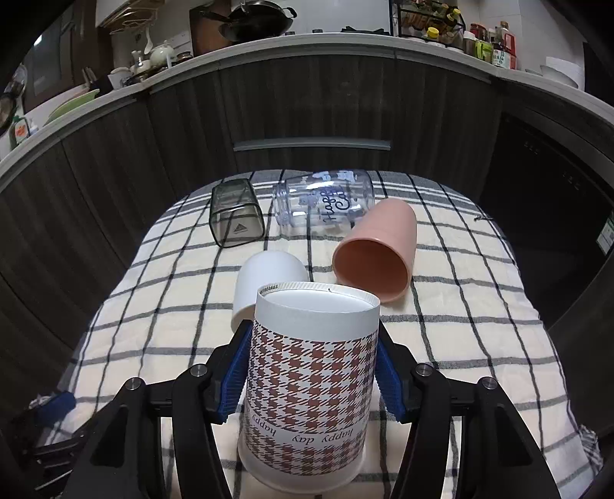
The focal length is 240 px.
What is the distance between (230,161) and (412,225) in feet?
2.790

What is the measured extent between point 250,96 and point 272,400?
2.914ft

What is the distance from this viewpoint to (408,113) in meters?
0.639

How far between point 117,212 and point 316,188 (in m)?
0.844

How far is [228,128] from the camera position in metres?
0.753

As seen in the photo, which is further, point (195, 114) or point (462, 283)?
point (195, 114)

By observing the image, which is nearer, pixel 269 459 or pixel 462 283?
pixel 269 459

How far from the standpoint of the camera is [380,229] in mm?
199

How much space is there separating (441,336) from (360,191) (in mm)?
185

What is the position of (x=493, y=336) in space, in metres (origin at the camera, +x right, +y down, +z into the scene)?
(0.190, 0.075, 0.184)

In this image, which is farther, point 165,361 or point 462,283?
point 462,283

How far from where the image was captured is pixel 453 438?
0.413 feet

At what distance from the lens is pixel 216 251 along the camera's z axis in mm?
293

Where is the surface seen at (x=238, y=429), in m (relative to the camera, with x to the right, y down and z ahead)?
(-0.058, 0.130, 0.147)

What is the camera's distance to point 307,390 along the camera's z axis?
7.0 centimetres

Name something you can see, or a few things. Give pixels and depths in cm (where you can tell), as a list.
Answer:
- white cup (269, 280)
- dark square glass (234, 217)
- checked cloth (461, 292): 22.8 cm
- pink cup (378, 250)
- clear printed jar (326, 202)

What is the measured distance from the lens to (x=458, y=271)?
0.815ft

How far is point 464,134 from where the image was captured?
63.4 centimetres
